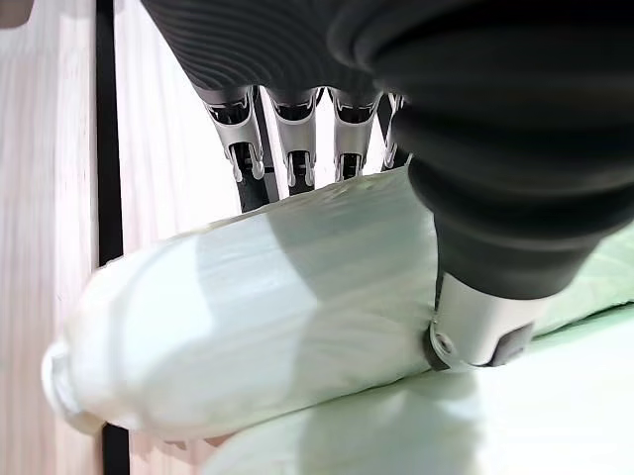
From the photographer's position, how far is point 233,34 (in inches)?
2.53

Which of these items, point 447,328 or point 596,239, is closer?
point 596,239

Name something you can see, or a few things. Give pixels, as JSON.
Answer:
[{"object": "cabbage", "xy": [259, 328]}]

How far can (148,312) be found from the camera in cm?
10.0

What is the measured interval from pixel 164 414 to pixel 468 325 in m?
0.094

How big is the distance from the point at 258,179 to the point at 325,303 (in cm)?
8.3

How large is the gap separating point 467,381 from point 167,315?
0.322 feet

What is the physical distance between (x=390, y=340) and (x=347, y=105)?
0.081m

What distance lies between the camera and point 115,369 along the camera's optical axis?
0.316ft

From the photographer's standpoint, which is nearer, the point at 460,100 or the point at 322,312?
the point at 460,100

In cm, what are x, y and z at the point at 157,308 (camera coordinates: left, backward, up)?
(5.3, -10.0, -1.7)

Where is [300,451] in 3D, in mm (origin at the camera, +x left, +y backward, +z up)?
(7, -96, -60)

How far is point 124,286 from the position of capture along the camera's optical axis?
0.339 ft

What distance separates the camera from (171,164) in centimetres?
16.0

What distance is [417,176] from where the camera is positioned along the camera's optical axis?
0.211 ft

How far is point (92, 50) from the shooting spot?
0.171 metres

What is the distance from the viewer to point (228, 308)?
99mm
